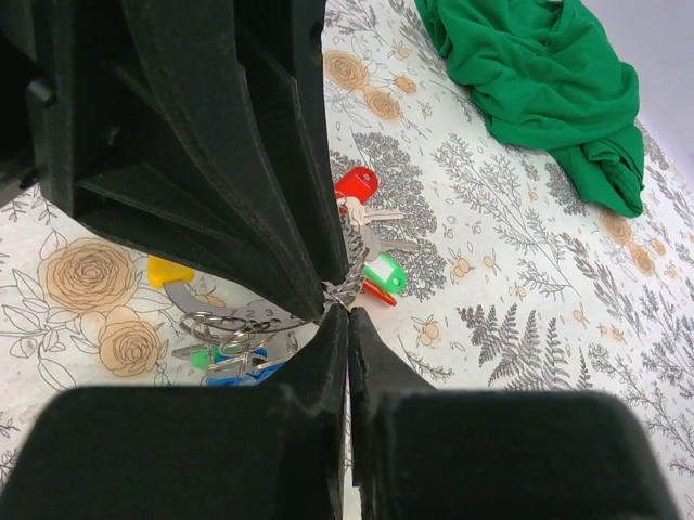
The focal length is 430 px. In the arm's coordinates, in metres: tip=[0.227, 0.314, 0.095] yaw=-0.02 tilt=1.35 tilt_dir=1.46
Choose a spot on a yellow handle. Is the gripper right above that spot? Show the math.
Yellow handle: at (163, 271)
Going straight down, the gripper lands at: (286, 369)
Gap right in the picture ≈ -0.068 m
Gap up in the picture ≈ 0.040 m
Picture right, in the arm's axes = (cos(yaw), sin(yaw)) = (cos(-0.02), sin(-0.02)) = (1.000, -0.020)
Picture up, in the arm's axes = (-sin(yaw), cos(yaw)) = (0.020, 1.000)
Move = gap right × picture right + gap up × picture up = -0.068 × (1.000, -0.020) + 0.040 × (0.020, 1.000) = (-0.067, 0.041) m
Goal = tip + move = (0.227, 0.314) + (-0.067, 0.041) = (0.160, 0.355) m
Length of the move = √((-0.067)² + 0.041²) = 0.079 m
Lined up (within 0.02 m)? 0.079 ≥ 0.02, so no
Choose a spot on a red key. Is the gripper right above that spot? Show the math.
Red key: at (360, 183)
Going straight down, the gripper lands at: (286, 369)
Gap right in the picture ≈ 0.041 m
Gap up in the picture ≈ 0.125 m
Picture right, in the arm's axes = (cos(yaw), sin(yaw)) = (cos(-0.02), sin(-0.02)) = (1.000, -0.020)
Picture up, in the arm's axes = (-sin(yaw), cos(yaw)) = (0.020, 1.000)
Move = gap right × picture right + gap up × picture up = 0.041 × (1.000, -0.020) + 0.125 × (0.020, 1.000) = (0.044, 0.124) m
Goal = tip + move = (0.227, 0.314) + (0.044, 0.124) = (0.271, 0.438) m
Length of the move = √(0.044² + 0.124²) = 0.132 m
Lined up (within 0.02 m)? 0.132 ≥ 0.02, so no
